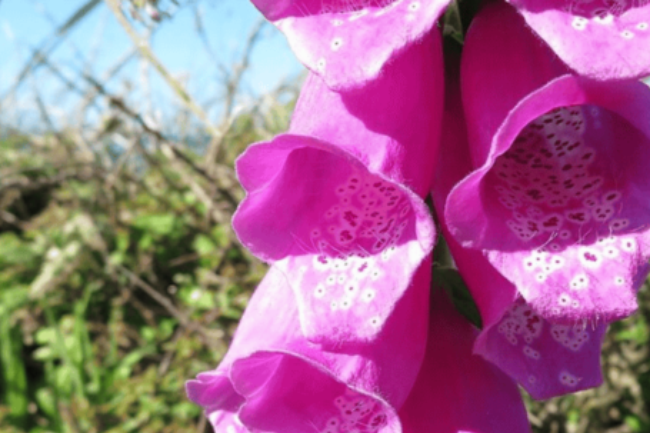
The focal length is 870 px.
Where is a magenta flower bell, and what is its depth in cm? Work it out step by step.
Pixel: (503, 303)
Opposite edges: (452, 63), (560, 395)
Size in the image = sqrt((560 - 452)**2 + (395 - 63)**2) = 349 px
True size ~ 4.8 cm
Distance from the camera = focal length * true size / size in the image = 870 * 4.8 / 349 = 12.0 cm
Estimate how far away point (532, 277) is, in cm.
10.6
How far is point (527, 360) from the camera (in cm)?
12.0
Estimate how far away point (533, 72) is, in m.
0.113
